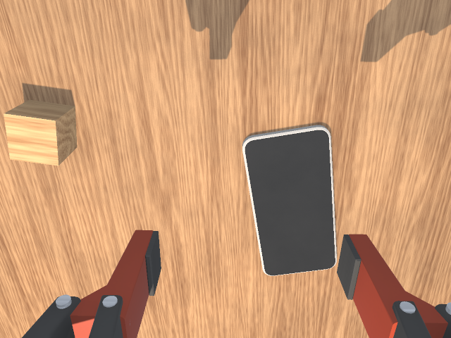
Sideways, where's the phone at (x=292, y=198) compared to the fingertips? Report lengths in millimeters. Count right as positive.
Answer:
49
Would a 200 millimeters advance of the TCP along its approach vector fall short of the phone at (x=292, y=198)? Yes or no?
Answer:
no
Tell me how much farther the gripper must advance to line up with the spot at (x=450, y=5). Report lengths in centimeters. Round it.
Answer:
16
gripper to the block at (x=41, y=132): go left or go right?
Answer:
left
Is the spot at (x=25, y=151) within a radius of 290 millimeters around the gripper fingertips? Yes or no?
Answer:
yes
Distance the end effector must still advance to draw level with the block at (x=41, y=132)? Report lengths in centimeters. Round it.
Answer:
13
